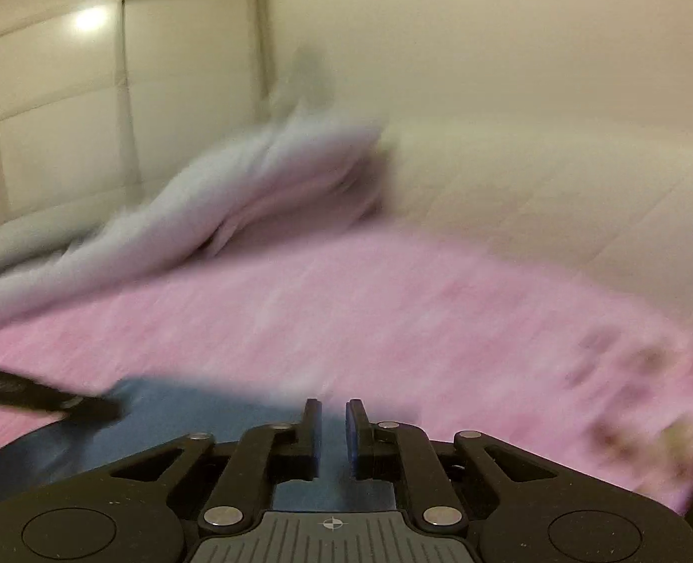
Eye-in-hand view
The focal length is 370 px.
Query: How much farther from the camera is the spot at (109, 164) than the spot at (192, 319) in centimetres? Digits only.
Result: 106.1
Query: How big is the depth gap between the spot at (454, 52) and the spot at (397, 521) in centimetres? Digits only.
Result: 68.4
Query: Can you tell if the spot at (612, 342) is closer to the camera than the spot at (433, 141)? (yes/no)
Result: Yes
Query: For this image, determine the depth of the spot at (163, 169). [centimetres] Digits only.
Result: 167.7
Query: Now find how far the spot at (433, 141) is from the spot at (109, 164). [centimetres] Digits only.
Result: 165.1
